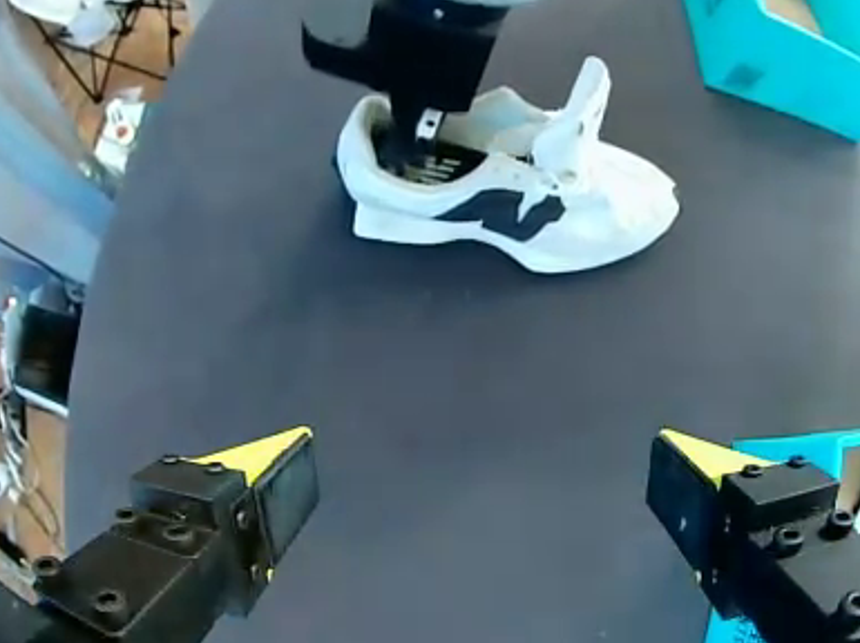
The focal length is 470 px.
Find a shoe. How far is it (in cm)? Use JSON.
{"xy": [521, 177], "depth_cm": 32.2}
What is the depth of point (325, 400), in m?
0.355
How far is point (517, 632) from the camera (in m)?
0.309
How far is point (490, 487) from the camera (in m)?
0.349
